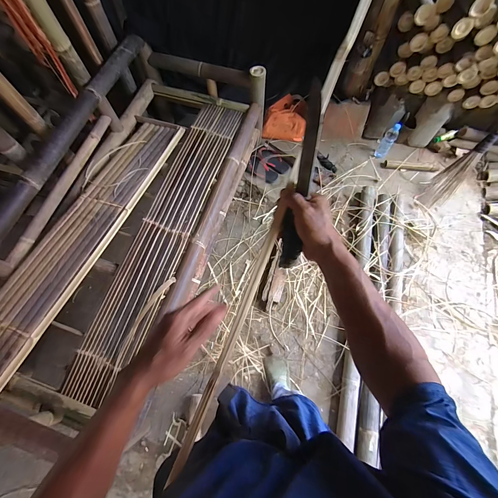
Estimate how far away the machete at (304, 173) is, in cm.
41.8
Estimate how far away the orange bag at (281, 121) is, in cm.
167.3
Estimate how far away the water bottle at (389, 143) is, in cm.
153.4
